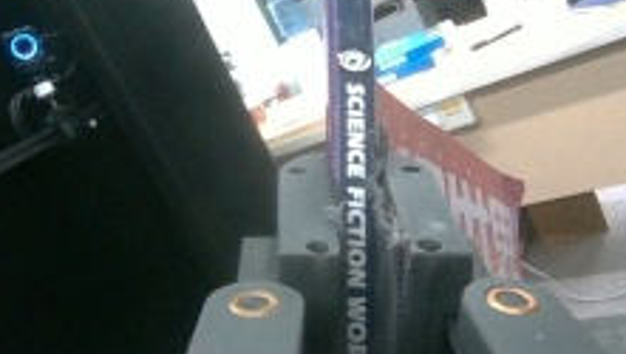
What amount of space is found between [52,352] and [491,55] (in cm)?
119.4

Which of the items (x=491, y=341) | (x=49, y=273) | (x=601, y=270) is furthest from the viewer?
(x=601, y=270)

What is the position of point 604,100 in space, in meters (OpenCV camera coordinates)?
(0.647, -0.171, 1.380)

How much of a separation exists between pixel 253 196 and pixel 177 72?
0.346 metres

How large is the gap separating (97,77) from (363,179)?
1.463m

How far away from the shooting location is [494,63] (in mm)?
1437

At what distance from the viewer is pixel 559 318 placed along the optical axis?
0.069 metres

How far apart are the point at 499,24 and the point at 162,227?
3.446 feet

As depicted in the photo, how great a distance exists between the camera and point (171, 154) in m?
1.509

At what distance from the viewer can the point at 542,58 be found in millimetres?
1376

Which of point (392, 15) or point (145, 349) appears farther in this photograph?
point (392, 15)

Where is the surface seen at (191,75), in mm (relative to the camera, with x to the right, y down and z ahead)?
(-281, -235, 1406)

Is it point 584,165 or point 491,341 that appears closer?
point 491,341

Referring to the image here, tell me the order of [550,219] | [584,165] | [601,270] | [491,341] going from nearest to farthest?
[491,341] → [584,165] → [601,270] → [550,219]

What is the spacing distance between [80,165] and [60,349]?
1.363 feet

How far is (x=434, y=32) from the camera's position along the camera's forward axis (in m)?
1.731

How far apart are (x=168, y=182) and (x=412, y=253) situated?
1.501 metres

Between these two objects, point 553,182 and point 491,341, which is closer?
point 491,341

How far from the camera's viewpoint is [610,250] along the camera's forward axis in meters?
1.815

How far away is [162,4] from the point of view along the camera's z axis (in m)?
1.352

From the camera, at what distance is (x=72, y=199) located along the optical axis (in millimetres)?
1402

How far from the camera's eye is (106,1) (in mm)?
1399

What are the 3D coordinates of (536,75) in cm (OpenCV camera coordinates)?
(51.1, -23.4, 141.7)
